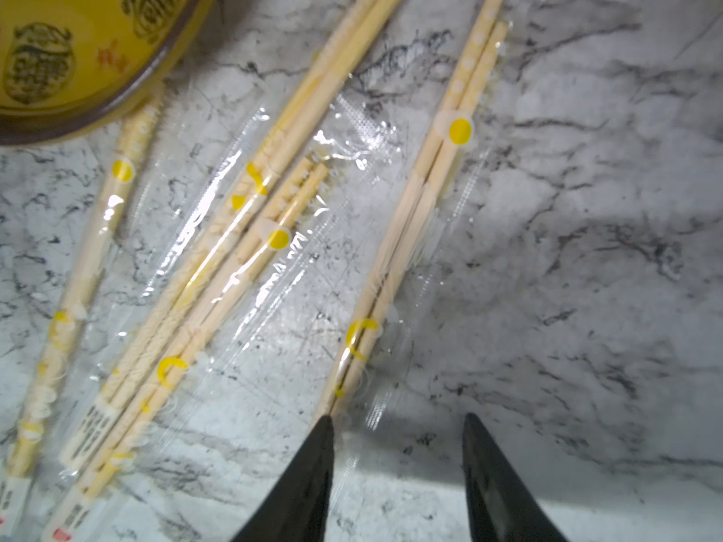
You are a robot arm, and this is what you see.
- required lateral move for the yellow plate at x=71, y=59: left
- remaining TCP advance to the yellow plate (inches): 1.6
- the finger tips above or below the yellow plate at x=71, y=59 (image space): below
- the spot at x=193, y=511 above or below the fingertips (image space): below
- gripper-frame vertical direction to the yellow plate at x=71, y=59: up
